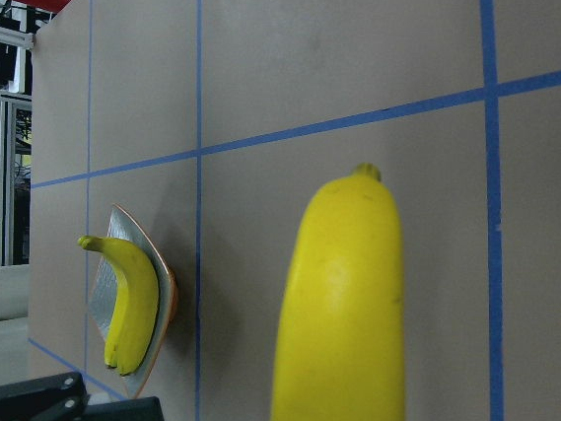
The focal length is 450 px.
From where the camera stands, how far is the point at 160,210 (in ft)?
2.323

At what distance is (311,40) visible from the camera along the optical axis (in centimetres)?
47.9

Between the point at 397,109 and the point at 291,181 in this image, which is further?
the point at 291,181

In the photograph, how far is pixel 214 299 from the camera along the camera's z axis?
0.598 m

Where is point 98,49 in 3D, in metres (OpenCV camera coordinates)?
(-0.358, -0.316, 0.901)

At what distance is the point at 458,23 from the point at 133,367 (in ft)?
1.867

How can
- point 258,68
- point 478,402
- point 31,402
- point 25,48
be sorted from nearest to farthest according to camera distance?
point 31,402
point 478,402
point 258,68
point 25,48

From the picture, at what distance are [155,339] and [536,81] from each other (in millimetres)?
517

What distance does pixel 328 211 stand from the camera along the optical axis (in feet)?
0.502

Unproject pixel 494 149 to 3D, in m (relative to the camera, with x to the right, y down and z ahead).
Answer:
(0.161, -0.046, 0.337)

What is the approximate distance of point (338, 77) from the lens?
1.476 feet

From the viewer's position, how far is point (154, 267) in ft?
2.010

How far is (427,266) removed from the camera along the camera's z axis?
0.376 m

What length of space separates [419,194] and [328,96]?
146 mm

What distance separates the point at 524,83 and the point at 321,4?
9.12 inches

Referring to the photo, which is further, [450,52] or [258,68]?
[258,68]

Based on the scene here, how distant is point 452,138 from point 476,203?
0.185 feet

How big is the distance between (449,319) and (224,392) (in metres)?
0.332

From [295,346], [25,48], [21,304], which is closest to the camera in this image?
[295,346]

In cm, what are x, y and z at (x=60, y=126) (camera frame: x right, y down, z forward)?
(-50.2, -19.2, 105.2)

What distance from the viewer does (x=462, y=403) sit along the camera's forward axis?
0.351m

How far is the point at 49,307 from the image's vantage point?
3.566 ft

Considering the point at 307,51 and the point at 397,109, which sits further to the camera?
the point at 307,51
